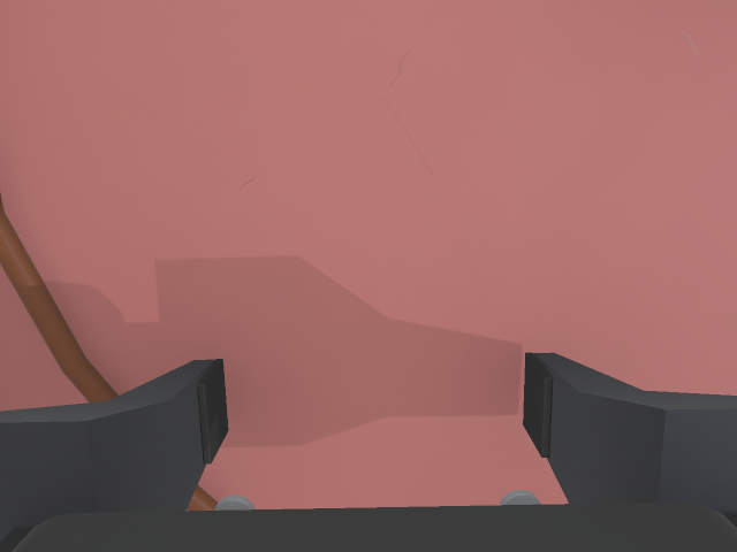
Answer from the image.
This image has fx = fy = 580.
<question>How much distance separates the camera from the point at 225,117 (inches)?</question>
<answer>It's roughly 4.9 in from the lens.</answer>
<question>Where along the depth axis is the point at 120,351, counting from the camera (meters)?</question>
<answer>It's about 0.135 m away.</answer>
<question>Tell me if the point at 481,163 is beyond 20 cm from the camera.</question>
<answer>No</answer>
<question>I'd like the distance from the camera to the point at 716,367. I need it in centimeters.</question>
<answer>Approximately 13.9 cm.</answer>
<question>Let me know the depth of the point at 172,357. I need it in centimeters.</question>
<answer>I'd estimate 13.5 cm.</answer>
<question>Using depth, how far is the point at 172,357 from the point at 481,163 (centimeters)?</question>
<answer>The distance is about 8.3 cm.</answer>
